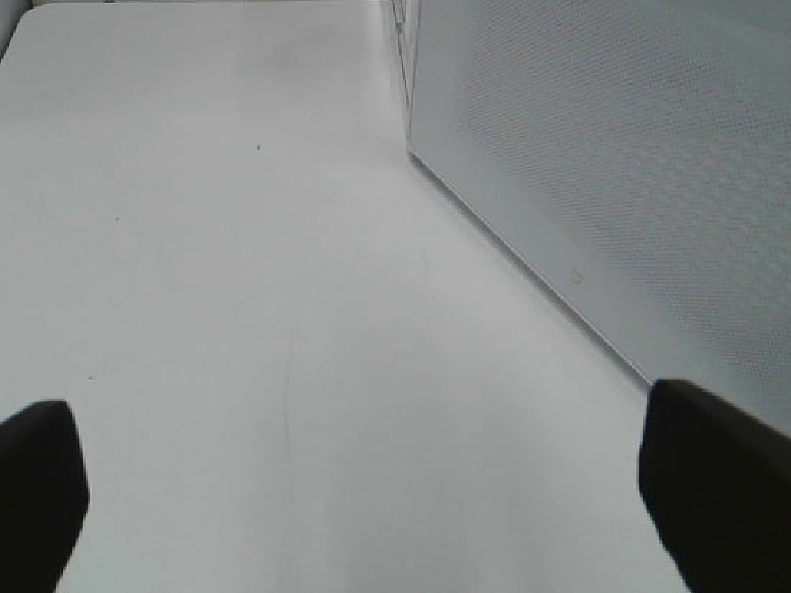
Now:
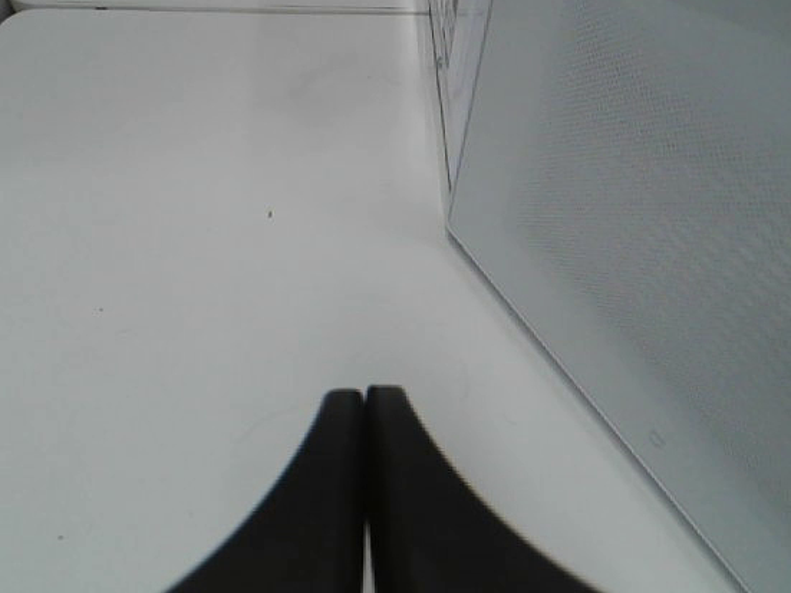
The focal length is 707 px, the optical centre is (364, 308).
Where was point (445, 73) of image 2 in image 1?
[404, 33]
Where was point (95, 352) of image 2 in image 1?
[112, 250]
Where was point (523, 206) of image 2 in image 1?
[463, 104]
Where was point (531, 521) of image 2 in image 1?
[480, 357]
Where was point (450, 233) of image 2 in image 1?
[411, 153]
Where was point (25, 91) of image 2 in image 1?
[45, 64]
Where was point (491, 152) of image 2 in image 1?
[436, 65]
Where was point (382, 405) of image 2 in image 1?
on the gripper
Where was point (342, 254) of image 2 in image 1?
[320, 175]
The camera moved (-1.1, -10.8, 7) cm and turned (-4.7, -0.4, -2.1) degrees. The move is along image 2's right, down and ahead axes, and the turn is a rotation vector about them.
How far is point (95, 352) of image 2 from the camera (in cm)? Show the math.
Match in image 1: (112, 250)
Lens distortion: small
Without the rotation = (112, 250) rotated by (4.7, 0.4, 2.1) degrees = (118, 182)
Shift in y = 182 − 352 = -170 px
Pixels from centre = 182 − 308 = -126 px
Depth = (focal length × move down − pixels from centre × move ahead) / shift = (707 × (-10.8) − (-126) × 7) / (-170) = (-7635.6 − (-882)) / (-170) = -6753.6 / (-170) = 39.7 cm
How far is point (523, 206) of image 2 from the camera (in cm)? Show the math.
Match in image 1: (463, 104)
Lens distortion: small
Without the rotation = (463, 104) rotated by (4.7, 0.4, 2.1) degrees = (480, 43)
Shift in y = 43 − 206 = -163 px
Pixels from centre = 43 − 308 = -265 px
Depth = (focal length × move down − pixels from centre × move ahead) / shift = (707 × (-10.8) − (-265) × 7) / (-163) = (-7635.6 − (-1855)) / (-163) = -5780.6 / (-163) = 35.5 cm
